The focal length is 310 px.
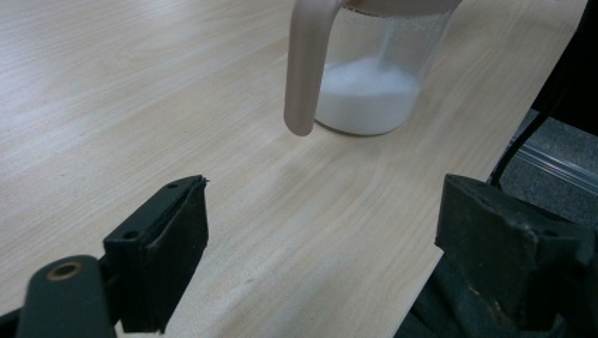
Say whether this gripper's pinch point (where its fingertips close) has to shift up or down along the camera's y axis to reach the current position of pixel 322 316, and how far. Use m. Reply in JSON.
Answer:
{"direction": "down", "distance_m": 0.053}

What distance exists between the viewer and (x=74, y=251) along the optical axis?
0.14 meters

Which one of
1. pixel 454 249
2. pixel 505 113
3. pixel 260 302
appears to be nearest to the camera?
pixel 454 249

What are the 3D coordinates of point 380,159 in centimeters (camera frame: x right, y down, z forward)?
(4.8, -0.6, 18.2)

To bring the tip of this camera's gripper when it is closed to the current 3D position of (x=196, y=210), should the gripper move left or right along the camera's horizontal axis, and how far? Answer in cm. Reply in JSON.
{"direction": "left", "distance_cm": 3.9}

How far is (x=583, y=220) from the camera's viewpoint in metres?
0.92

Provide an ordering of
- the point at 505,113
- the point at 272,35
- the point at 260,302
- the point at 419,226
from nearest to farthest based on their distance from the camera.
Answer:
the point at 260,302 < the point at 419,226 < the point at 505,113 < the point at 272,35

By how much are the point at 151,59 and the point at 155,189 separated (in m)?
0.13

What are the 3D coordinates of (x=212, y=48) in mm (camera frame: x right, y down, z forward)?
(-71, -99, 249)

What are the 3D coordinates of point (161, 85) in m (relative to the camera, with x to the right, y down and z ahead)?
(-0.097, -0.059, 0.215)

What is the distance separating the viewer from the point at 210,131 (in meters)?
0.19

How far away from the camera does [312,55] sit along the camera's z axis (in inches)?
5.01

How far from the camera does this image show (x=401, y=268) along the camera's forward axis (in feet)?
0.46

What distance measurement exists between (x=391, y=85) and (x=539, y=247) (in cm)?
12.4

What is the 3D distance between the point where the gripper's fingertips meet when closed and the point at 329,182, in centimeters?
5.6

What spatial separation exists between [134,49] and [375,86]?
0.20 m

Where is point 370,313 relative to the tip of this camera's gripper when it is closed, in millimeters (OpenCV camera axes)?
(20, 53, 14)

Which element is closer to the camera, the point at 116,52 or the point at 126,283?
the point at 126,283

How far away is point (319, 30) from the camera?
12.0 centimetres

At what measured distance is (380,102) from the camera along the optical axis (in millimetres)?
174

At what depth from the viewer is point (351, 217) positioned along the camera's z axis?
157 millimetres

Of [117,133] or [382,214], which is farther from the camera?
[117,133]

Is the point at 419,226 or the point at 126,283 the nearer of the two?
the point at 126,283

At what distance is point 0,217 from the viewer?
144 mm

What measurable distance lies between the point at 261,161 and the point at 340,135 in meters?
0.05

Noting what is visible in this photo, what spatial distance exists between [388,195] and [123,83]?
19.3 cm

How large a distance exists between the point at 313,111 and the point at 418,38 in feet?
0.20
